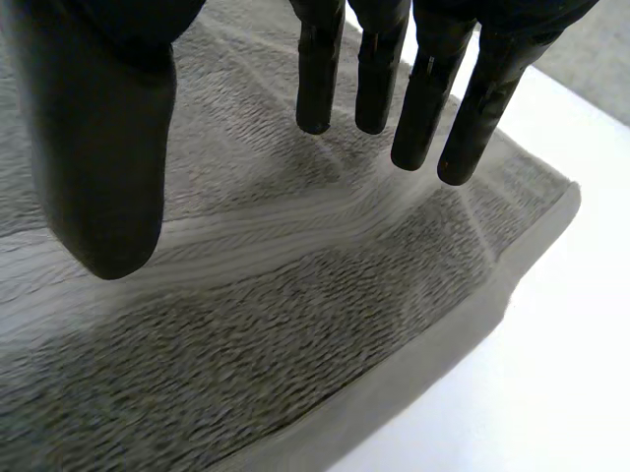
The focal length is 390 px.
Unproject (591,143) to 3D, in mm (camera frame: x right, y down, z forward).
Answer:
(351, -113, 482)

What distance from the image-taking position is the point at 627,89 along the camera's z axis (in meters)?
0.563

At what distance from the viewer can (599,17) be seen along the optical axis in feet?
1.801

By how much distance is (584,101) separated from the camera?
0.584 metres

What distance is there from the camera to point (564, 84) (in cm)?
60.5

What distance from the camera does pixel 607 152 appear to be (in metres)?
0.480

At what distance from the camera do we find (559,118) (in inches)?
19.43

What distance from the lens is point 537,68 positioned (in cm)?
61.4

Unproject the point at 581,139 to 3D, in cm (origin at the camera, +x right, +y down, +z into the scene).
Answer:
(33.4, -11.6, 47.6)

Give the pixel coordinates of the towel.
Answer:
[275, 324]

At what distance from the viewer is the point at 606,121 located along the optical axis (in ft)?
1.850
